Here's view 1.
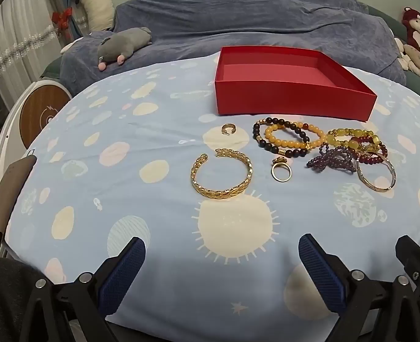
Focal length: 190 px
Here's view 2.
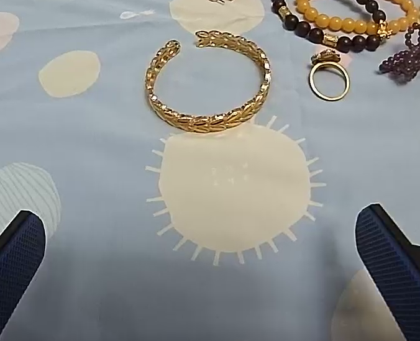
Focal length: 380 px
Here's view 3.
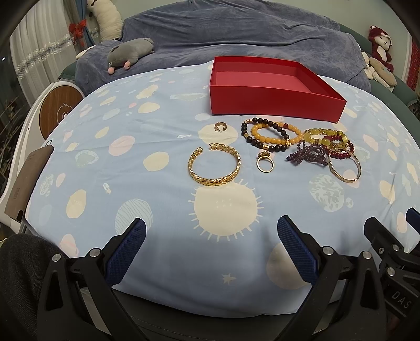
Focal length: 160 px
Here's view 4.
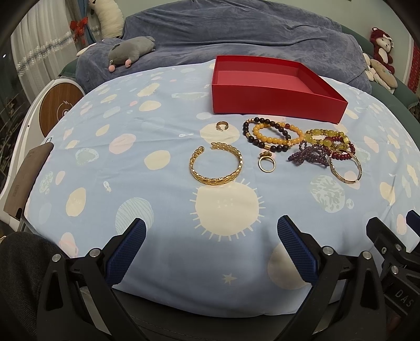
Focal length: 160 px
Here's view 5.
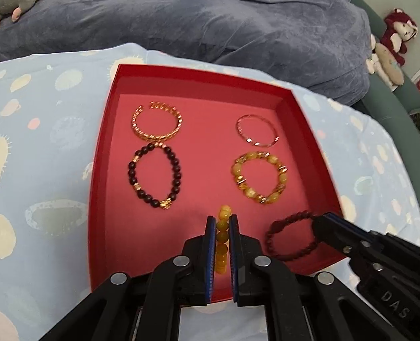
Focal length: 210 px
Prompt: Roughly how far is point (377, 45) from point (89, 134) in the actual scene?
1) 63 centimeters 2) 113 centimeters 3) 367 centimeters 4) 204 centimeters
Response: 4)

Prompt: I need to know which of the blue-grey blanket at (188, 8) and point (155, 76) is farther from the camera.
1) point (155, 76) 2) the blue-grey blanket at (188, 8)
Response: 2)

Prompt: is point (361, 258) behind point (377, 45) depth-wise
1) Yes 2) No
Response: 2)

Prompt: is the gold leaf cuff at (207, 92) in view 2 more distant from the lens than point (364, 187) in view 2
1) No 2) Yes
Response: 2)

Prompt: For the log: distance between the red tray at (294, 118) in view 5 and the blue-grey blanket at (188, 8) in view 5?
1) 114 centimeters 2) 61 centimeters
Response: 2)

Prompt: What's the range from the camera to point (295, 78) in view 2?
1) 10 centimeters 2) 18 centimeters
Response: 2)

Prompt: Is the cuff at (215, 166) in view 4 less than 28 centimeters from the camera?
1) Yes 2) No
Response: 1)

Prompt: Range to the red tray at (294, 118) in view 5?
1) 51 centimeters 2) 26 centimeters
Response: 2)

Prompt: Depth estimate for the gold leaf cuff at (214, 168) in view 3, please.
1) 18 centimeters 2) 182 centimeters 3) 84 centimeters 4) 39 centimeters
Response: 1)

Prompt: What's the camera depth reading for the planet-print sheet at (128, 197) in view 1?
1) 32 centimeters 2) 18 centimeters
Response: 2)

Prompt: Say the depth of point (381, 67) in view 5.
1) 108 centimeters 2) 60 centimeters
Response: 1)

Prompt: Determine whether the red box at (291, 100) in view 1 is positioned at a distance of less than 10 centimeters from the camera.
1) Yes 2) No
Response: 2)

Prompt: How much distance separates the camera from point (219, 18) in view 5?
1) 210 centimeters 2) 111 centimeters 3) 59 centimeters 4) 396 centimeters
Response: 3)

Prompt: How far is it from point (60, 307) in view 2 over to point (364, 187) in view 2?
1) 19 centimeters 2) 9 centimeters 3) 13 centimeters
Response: 3)

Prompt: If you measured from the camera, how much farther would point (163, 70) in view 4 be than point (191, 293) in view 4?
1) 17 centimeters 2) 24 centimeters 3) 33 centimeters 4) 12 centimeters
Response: 3)

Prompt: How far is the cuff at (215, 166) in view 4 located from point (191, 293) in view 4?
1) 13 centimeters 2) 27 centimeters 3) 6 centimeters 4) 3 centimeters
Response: 1)

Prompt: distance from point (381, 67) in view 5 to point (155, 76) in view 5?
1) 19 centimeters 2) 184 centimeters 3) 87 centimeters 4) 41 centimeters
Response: 2)

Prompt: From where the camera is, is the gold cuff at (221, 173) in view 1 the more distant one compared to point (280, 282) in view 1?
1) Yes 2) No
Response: 1)

